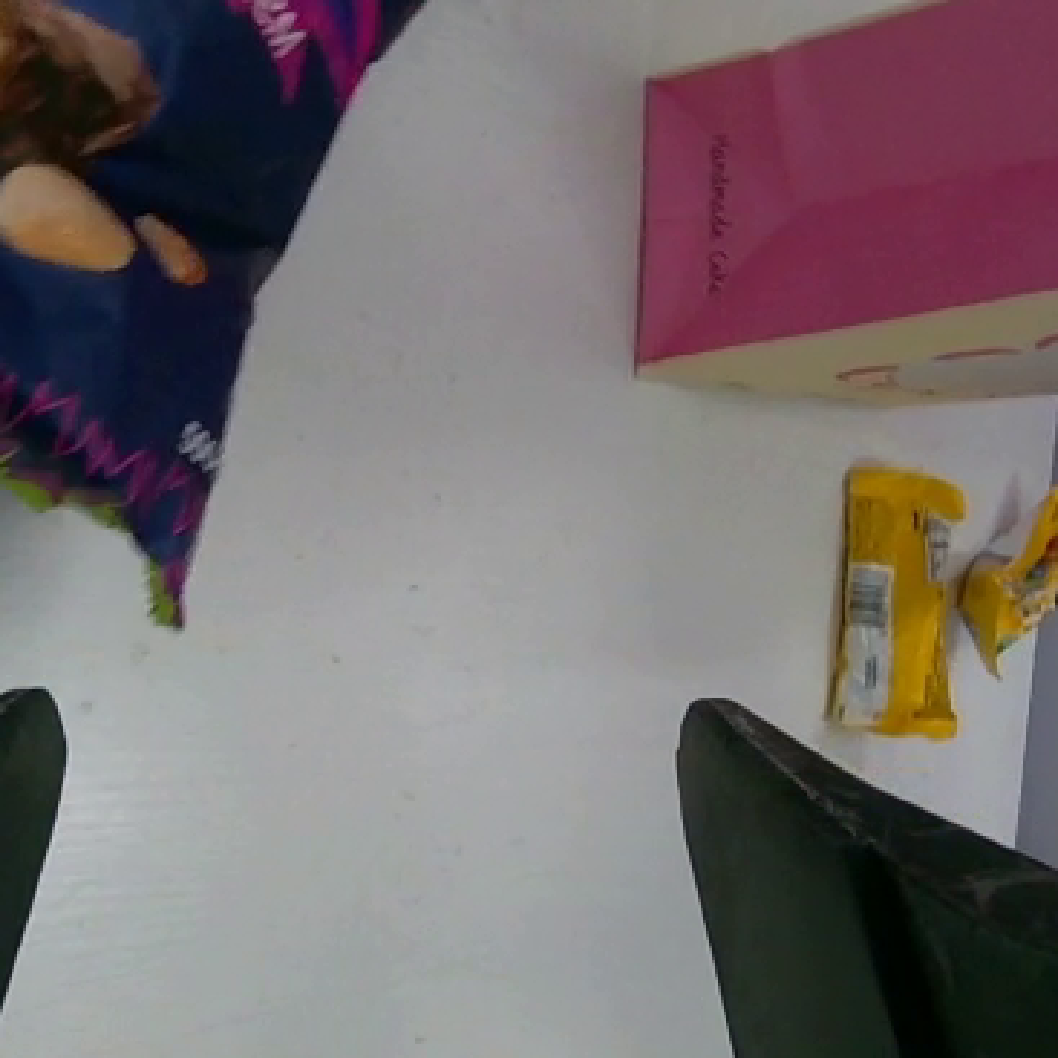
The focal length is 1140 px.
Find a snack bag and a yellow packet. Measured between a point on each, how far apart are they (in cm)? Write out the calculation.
Snack bag: at (1, 134), depth ≈ 19.5 cm
Yellow packet: at (892, 684), depth ≈ 53.8 cm
Offset in the image plane ≈ 32.7 cm
Depth offset = 53.8 - 19.5 = 34.3 cm
Straight-line distance = √(offset in the image plane² + depth offset²) = √(32.7² + 34.3²) = 47.4 cm
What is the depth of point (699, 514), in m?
0.47
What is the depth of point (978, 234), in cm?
32.8
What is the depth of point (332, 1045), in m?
0.36
